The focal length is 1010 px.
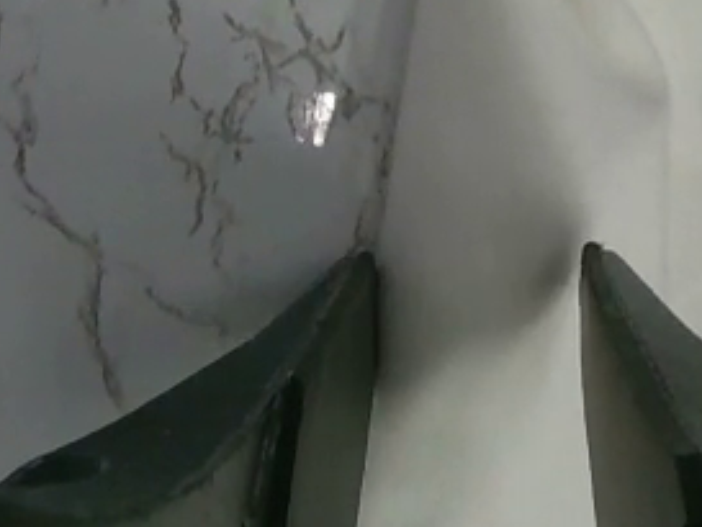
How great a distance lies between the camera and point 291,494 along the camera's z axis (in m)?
0.079

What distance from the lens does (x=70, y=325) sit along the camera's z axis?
0.430ft

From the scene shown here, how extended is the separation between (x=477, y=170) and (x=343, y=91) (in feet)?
0.082

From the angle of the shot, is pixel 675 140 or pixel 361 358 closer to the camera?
pixel 361 358

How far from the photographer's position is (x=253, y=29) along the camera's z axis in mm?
132

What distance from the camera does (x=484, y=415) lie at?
0.172m

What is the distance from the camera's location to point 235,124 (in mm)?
135

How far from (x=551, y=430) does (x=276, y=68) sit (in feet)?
0.285

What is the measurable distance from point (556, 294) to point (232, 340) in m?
0.057

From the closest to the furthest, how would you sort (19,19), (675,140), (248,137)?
(19,19) < (248,137) < (675,140)

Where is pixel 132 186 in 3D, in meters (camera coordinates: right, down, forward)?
(-0.027, -0.010, 0.129)

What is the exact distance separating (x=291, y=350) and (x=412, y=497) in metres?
0.076

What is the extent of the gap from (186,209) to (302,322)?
31mm

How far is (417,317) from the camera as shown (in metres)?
0.160

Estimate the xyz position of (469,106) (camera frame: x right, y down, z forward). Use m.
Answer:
(0.018, -0.024, 0.149)

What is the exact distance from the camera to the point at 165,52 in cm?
12.6

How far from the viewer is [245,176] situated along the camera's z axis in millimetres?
138

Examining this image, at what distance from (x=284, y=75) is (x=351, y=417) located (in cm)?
5.1

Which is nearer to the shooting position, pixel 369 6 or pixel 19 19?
pixel 19 19

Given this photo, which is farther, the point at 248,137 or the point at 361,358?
the point at 248,137

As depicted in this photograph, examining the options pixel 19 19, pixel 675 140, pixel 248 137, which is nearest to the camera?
pixel 19 19

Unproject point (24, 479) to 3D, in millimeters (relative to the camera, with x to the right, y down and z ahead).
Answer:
(-23, 15, 77)

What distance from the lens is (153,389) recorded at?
0.141m
